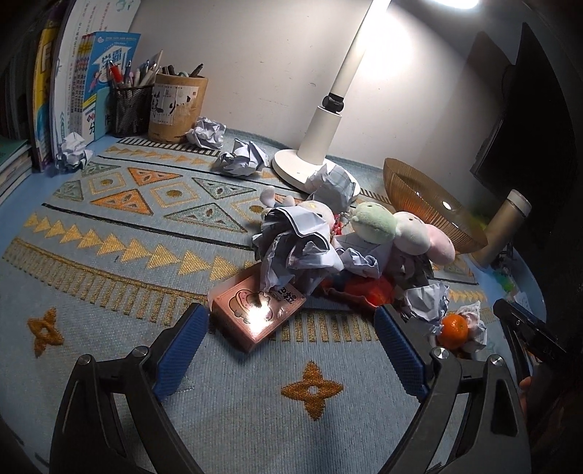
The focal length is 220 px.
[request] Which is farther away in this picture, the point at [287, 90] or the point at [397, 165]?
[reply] point at [397, 165]
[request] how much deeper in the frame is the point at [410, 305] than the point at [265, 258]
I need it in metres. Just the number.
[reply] 0.032
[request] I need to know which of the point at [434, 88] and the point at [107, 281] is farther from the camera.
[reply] point at [434, 88]
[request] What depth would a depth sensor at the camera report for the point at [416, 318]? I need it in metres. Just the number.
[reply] 0.172
